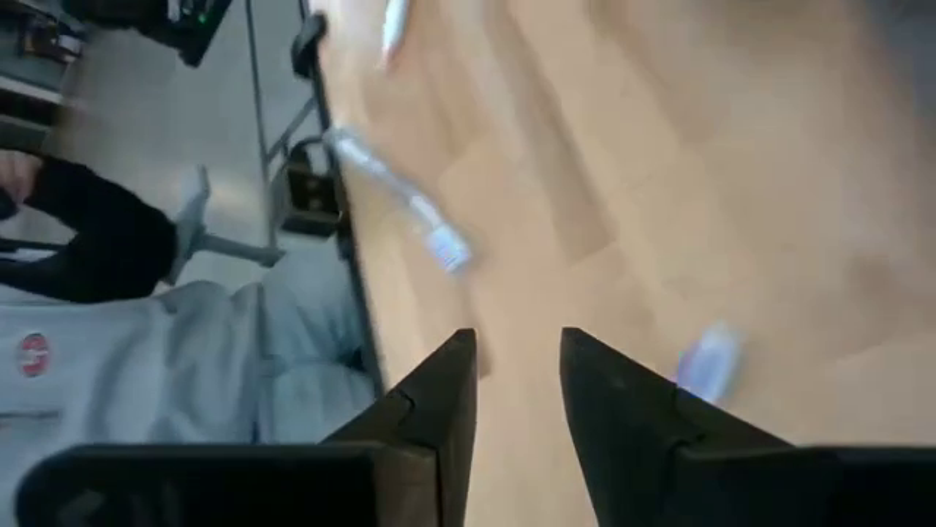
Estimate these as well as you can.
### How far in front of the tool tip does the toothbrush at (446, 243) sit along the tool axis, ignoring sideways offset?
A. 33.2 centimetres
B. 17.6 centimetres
B. 17.6 centimetres

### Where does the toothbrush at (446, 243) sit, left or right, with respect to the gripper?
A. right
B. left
B. left

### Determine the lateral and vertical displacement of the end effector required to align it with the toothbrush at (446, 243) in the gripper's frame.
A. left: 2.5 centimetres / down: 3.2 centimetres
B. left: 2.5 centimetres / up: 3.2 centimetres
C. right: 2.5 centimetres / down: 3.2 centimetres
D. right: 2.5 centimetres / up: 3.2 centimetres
A. left: 2.5 centimetres / down: 3.2 centimetres

